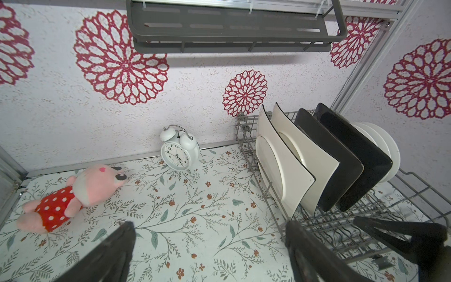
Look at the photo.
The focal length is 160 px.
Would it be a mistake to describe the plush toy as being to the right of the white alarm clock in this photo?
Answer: yes
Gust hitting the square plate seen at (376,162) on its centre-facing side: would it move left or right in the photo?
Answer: right
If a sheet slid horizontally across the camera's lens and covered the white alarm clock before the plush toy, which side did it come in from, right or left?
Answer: right
